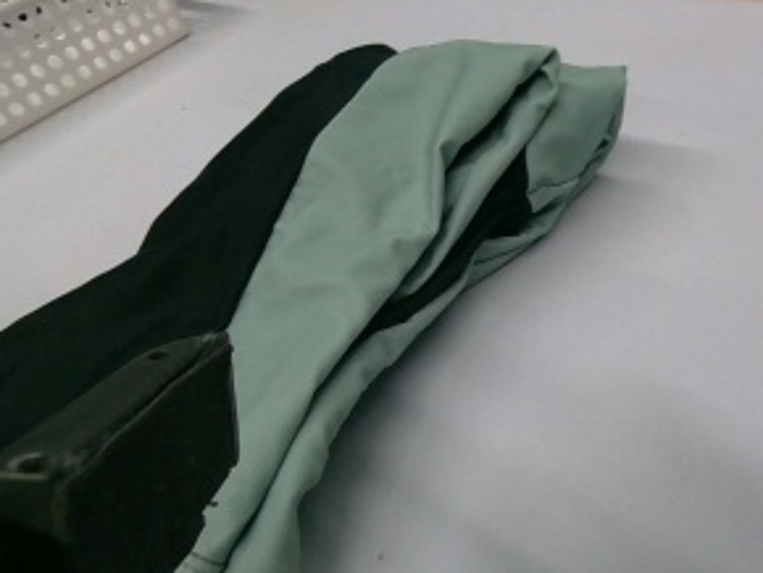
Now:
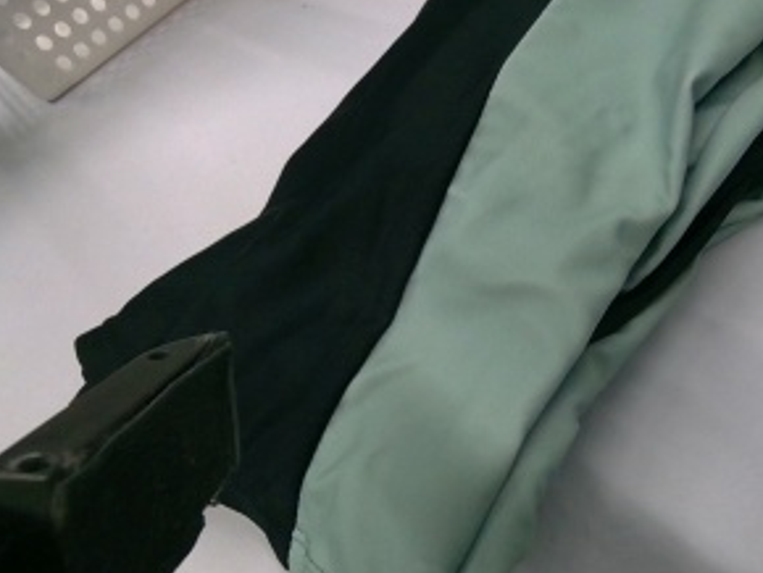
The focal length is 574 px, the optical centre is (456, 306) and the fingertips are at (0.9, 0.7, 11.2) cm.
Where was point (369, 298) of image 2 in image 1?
[210, 309]
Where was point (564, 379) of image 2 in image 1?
[350, 347]
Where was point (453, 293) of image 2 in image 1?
[274, 297]
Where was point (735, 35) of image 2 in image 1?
[467, 117]
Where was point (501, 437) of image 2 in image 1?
[299, 388]
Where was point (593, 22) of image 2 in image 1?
[383, 111]
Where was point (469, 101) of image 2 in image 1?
[292, 162]
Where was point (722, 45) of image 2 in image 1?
[459, 123]
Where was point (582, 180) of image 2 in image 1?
[373, 215]
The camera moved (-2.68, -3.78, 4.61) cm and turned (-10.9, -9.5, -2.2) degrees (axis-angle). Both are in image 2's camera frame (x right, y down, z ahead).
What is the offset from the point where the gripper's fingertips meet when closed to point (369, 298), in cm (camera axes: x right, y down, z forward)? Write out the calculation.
Same point in image 1: (210, 309)
Lens distortion: small
Corrected for the turn = (210, 309) rotated by (10.9, 9.5, 2.2) degrees = (315, 194)
Parallax in y = 194 - 298 = -104 px
Pixels from centre = 194 - 306 = -112 px
Depth = (focal length · move down - pixels from centre · move ahead) / parallax = (574 · (-3.78) - (-112) · 4.61) / (-104) = (-2169.72 - (-516.32)) / (-104) = -1653.4 / (-104) = 15.9 cm
Right of the camera = (x - centre x) · depth / focal length = (369 - 456) · 15.9 / 574 = -2.4 cm
Down from the camera = (y - centre y) · depth / focal length = (298 - 306) · 15.9 / 574 = -0.2 cm
Offset = (right, down, depth) - fingertips = (-2.4, -0.2, 15.9) - (0.9, 0.7, 11.2) = (-3.3, -0.9, 4.7) cm
Between the fingers? no
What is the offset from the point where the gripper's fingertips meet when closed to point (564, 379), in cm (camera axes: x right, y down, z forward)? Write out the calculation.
Same point in image 1: (350, 347)
Lens distortion: small
Corrected for the turn = (350, 347) rotated by (10.9, 9.5, 2.2) degrees = (447, 235)
Parallax in y = 235 - 379 = -144 px
Pixels from centre = 235 - 306 = -71 px
Depth = (focal length · move down - pixels from centre · move ahead) / parallax = (574 · (-3.78) - (-71) · 4.61) / (-144) = (-2169.72 - (-327.31)) / (-144) = -1842.41 / (-144) = 12.8 cm
Right of the camera = (x - centre x) · depth / focal length = (564 - 456) · 12.8 / 574 = 2.4 cm
Down from the camera = (y - centre y) · depth / focal length = (379 - 306) · 12.8 / 574 = 1.6 cm
Offset = (right, down, depth) - fingertips = (2.4, 1.6, 12.8) - (0.9, 0.7, 11.2) = (1.5, 0.9, 1.6) cm
Between the fingers? maybe
